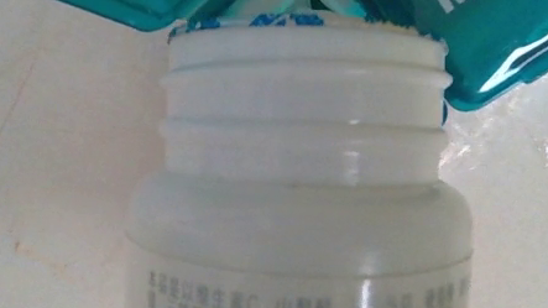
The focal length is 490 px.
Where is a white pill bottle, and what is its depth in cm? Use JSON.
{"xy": [297, 286], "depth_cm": 5.1}
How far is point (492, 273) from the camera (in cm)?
12.0
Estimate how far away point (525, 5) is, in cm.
6.8
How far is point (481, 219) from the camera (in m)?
0.113
